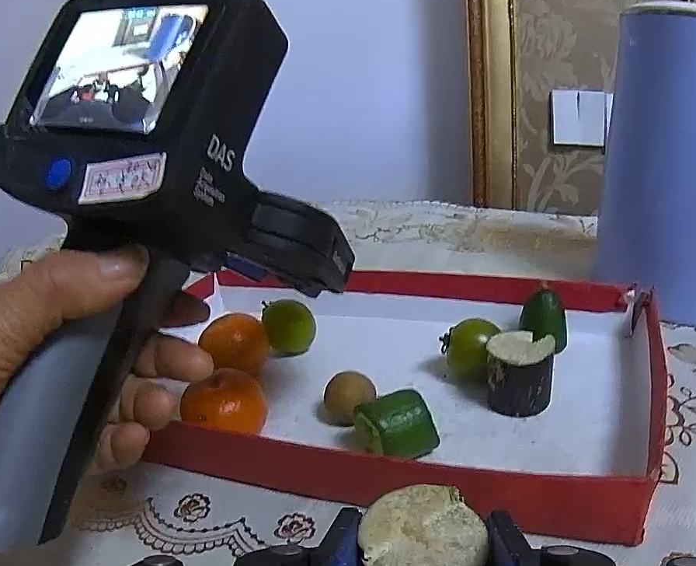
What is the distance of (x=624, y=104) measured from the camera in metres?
0.37

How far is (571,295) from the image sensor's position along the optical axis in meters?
0.35

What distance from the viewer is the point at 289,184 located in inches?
42.50

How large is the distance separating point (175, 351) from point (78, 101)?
0.308ft

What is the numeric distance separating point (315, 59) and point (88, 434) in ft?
3.08

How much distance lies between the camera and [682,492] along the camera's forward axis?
0.689 feet

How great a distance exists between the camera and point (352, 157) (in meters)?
1.04

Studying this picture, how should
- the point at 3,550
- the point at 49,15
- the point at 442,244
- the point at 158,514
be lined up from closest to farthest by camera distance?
1. the point at 3,550
2. the point at 158,514
3. the point at 442,244
4. the point at 49,15

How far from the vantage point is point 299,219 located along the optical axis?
0.20 m

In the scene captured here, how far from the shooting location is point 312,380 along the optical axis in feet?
1.10

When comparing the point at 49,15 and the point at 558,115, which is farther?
the point at 49,15

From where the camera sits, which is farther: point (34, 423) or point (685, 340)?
point (685, 340)

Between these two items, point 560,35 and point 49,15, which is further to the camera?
point 49,15

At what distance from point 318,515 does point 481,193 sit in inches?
29.96

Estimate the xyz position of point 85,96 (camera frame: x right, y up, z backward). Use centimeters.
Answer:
(-8.1, 6.0, -16.1)

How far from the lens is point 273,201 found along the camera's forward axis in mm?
194

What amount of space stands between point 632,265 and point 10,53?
130.3 cm

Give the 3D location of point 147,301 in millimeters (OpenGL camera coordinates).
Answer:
(-67, -4, -187)

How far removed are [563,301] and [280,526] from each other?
22.8cm

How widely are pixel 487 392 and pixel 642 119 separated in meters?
0.22

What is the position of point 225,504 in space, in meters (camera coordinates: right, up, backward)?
(-0.057, -0.097, -0.244)

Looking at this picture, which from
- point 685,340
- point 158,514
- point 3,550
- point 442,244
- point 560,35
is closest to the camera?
point 3,550

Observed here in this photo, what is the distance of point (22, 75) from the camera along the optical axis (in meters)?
1.09
